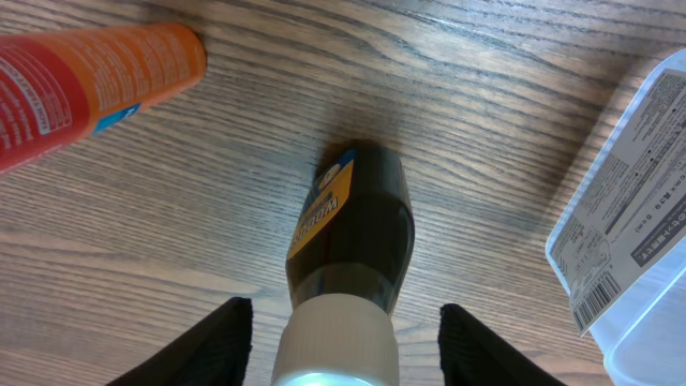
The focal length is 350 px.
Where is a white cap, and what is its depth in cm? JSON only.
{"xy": [339, 344], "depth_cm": 7.0}
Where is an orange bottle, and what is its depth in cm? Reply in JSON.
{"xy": [84, 76], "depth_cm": 8.6}
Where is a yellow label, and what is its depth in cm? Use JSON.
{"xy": [329, 189], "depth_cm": 13.2}
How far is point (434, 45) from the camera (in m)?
0.141
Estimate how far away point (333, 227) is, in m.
0.105
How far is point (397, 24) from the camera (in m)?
0.138
